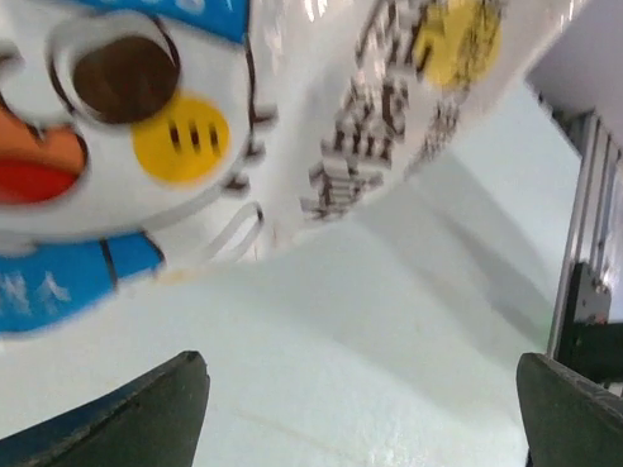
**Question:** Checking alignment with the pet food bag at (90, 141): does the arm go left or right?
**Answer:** left

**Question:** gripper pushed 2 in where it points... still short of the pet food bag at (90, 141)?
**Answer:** nope

